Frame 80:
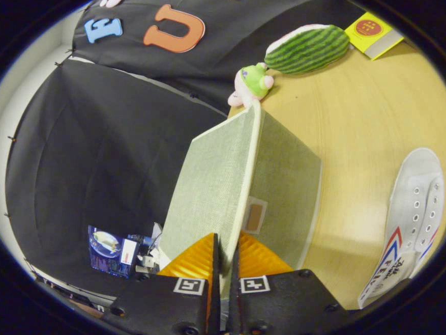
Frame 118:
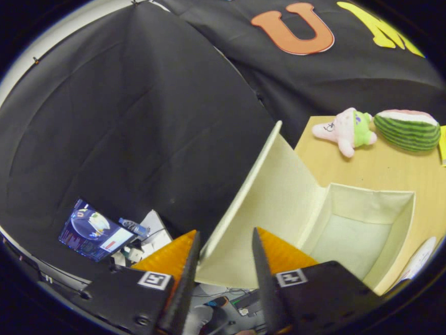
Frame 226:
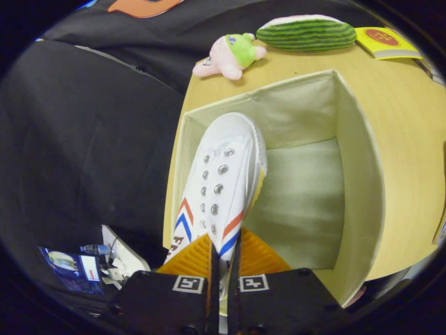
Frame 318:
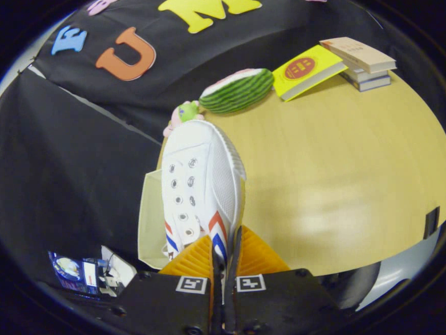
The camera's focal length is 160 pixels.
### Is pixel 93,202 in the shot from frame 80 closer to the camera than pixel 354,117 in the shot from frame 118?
No

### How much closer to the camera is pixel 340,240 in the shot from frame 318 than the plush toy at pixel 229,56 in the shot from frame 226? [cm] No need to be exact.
11 cm

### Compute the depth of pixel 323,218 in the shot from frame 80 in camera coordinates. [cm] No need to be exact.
22 cm

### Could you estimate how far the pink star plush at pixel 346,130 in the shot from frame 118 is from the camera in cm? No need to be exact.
43 cm

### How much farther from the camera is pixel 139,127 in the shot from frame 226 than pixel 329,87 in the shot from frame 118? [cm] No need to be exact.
21 cm

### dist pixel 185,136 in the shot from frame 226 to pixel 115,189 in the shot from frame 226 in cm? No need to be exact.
74 cm

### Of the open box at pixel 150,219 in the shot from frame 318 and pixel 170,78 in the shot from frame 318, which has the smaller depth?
The open box at pixel 150,219 in the shot from frame 318

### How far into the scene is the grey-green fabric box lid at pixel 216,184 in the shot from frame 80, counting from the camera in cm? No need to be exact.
17 cm

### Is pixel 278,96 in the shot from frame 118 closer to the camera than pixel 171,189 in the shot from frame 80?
Yes

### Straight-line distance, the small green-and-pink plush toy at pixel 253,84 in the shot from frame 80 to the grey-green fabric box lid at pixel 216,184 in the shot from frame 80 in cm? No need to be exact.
45 cm

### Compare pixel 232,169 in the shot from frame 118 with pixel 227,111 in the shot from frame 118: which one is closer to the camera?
Pixel 227,111 in the shot from frame 118

